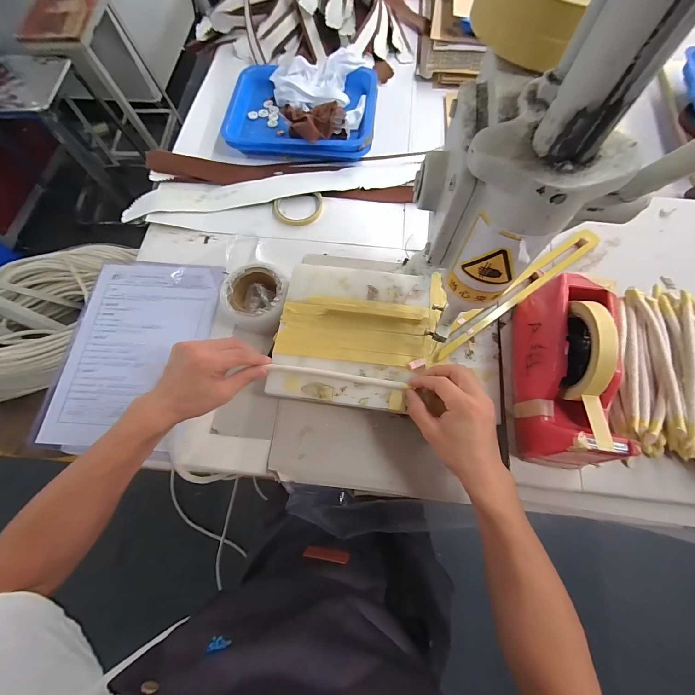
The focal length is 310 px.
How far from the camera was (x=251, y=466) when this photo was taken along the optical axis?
428 mm

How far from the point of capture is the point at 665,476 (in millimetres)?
357

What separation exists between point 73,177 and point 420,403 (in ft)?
5.875

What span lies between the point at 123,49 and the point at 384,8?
4.094 ft

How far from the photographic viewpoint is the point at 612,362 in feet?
0.924

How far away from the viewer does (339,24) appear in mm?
638

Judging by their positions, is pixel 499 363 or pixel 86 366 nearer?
pixel 499 363

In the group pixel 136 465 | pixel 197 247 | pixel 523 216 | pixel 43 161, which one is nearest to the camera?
pixel 523 216

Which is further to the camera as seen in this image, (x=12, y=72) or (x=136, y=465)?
(x=12, y=72)

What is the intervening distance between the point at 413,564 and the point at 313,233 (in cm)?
58.5

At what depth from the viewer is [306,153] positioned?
1.954 ft

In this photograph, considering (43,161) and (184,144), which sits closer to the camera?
(184,144)

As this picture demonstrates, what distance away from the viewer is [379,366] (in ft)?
1.354

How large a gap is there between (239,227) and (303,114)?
0.748 feet

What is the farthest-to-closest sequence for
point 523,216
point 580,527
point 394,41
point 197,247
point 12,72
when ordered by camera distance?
point 12,72, point 580,527, point 394,41, point 197,247, point 523,216

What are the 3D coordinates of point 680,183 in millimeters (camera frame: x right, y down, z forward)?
(593, -291, 553)

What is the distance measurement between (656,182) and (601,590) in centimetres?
116.1

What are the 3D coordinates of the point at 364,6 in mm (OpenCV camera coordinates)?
(36, -720, 656)

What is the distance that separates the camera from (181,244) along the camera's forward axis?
54.8cm

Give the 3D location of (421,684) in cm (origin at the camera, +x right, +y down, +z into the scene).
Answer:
(6.6, 30.1, 27.7)

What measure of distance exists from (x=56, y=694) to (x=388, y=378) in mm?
377

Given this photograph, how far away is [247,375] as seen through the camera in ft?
1.269

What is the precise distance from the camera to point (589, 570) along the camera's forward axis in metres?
0.906
